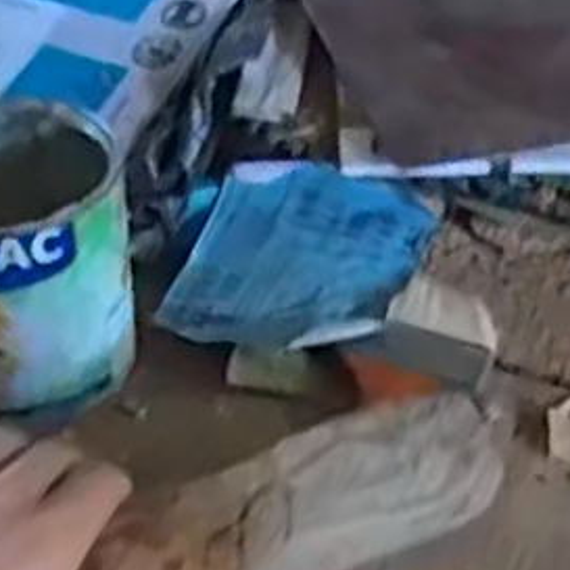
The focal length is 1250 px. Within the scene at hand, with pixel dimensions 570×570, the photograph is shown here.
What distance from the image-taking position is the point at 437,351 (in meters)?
0.60

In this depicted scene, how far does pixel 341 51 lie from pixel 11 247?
10.03 inches

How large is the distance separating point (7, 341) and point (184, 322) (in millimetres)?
104

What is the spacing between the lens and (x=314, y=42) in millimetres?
701

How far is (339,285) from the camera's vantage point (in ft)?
2.06

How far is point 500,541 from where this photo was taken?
522 millimetres

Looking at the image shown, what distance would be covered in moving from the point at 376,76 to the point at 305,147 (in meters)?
0.06

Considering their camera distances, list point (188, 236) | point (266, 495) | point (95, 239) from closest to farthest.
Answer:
1. point (266, 495)
2. point (95, 239)
3. point (188, 236)

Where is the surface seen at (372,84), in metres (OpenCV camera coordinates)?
(0.047, -0.108, 0.668)

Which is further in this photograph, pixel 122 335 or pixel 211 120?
pixel 211 120

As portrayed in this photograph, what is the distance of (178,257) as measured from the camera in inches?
26.05

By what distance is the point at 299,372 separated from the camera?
1.936ft

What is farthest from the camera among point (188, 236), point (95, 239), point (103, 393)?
point (188, 236)

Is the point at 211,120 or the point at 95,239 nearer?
the point at 95,239

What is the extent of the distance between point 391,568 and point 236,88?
0.915ft

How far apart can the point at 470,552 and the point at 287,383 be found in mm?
120

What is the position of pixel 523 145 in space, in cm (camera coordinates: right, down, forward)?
(12.3, -7.2, 63.6)

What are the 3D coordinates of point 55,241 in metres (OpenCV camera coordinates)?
(-0.092, -0.018, 0.515)

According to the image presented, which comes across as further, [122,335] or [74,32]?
[74,32]

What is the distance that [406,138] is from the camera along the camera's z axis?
0.63m

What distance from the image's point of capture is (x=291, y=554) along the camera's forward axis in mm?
473

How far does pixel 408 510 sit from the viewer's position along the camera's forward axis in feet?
1.56

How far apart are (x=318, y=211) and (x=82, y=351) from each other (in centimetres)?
15.9
